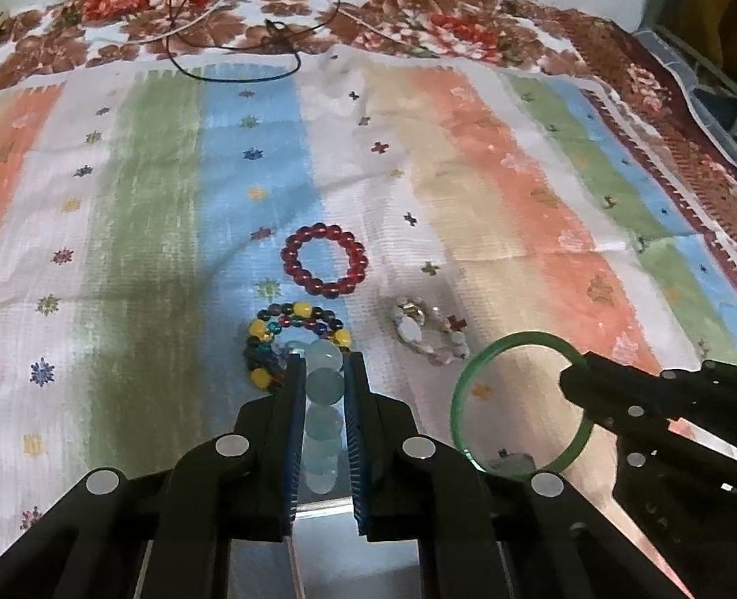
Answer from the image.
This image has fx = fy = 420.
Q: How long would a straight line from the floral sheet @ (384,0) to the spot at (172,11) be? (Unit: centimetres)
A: ~41 centimetres
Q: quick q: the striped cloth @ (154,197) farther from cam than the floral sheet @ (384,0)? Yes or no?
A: No
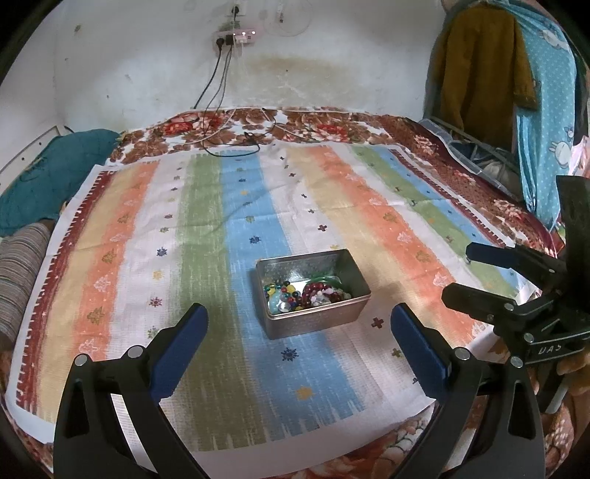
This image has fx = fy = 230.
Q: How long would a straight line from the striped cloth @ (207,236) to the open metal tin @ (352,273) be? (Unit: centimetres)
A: ~29 centimetres
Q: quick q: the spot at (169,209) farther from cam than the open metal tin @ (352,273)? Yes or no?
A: Yes
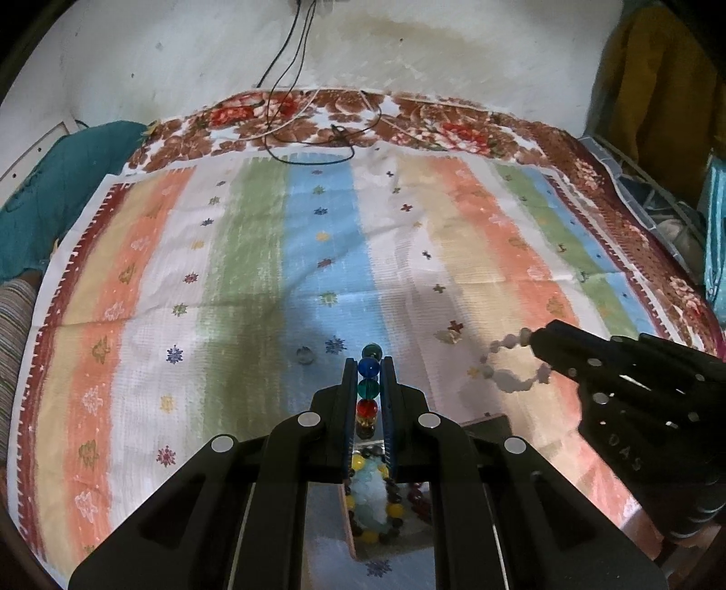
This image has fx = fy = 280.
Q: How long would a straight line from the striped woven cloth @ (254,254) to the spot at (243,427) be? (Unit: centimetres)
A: ~23 centimetres
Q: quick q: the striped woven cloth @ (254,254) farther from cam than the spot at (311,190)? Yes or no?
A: No
